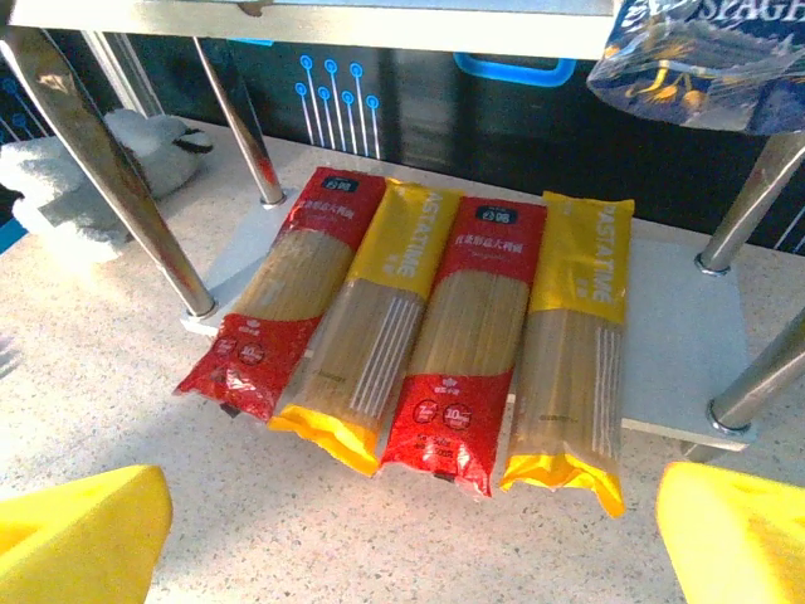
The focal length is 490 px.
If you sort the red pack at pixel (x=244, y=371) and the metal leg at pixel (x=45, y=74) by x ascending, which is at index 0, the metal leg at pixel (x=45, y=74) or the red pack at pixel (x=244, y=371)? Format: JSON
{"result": "the metal leg"}
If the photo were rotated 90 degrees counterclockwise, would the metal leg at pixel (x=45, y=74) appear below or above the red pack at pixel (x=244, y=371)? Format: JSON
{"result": "below"}
